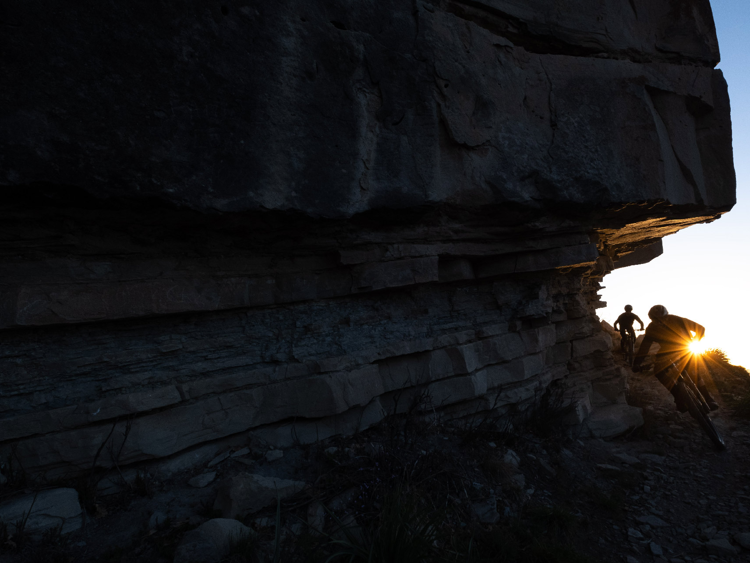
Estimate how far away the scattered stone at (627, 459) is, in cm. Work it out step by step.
Edge pixels: (612, 453), (638, 464)
True size ≈ 29.6 cm
Size in pixels = √((638 - 612)² + (464 - 453)²) = 28 px
Focal length ≈ 420 px
Distance = focal length · true size / size in pixels = 420 · 29.6 / 28 = 444.0 cm
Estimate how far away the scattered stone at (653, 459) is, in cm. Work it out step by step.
Edge pixels: (638, 456), (664, 460)
True size ≈ 28.1 cm
Size in pixels = √((664 - 638)² + (460 - 456)²) = 26 px
Distance = focal length · true size / size in pixels = 420 · 28.1 / 26 = 453.9 cm
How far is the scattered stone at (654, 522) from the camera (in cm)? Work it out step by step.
Edge pixels: (639, 516), (666, 526)
True size ≈ 23.9 cm
Size in pixels = √((666 - 639)² + (526 - 516)²) = 29 px
Distance = focal length · true size / size in pixels = 420 · 23.9 / 29 = 346.1 cm
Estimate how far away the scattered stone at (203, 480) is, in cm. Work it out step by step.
Edge pixels: (188, 483), (216, 475)
True size ≈ 19.4 cm
Size in pixels = √((216 - 188)² + (483 - 475)²) = 29 px
Distance = focal length · true size / size in pixels = 420 · 19.4 / 29 = 281.0 cm
